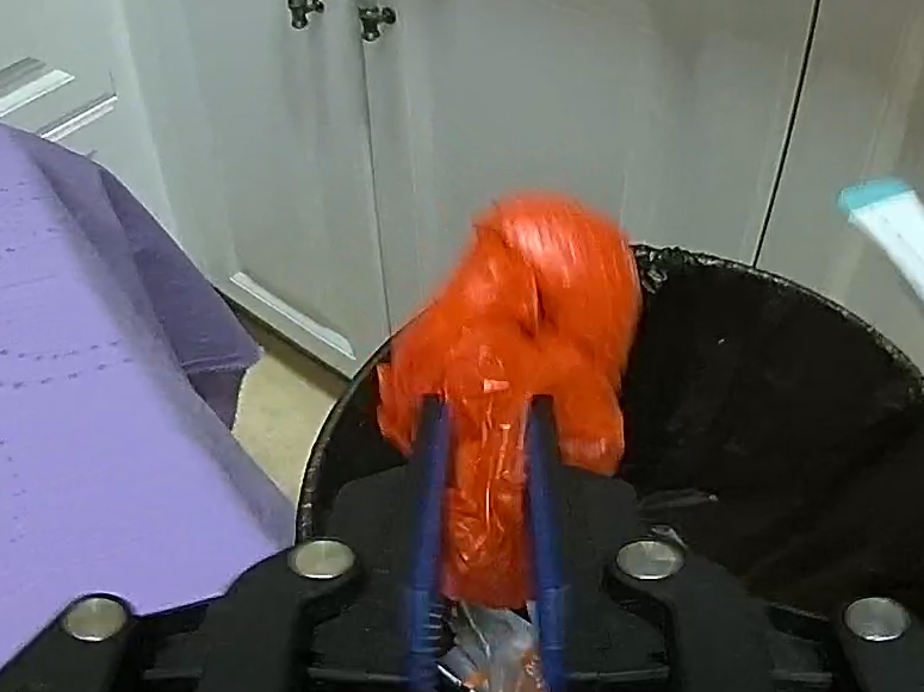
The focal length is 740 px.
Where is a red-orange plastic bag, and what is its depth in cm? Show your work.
Position in the image: (534, 315)
Edges: (405, 327), (616, 465)
Size in pixels = sqrt((616 - 405)^2 + (465 - 327)^2) = 252 px
True size: about 4.9 cm
Distance = focal length * true size / size in pixels = 740 * 4.9 / 252 = 14.4 cm
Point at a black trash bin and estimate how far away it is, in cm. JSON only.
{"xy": [786, 438], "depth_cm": 35.8}
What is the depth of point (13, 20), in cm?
66.1
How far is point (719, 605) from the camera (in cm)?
7.0
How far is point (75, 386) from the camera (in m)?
0.200
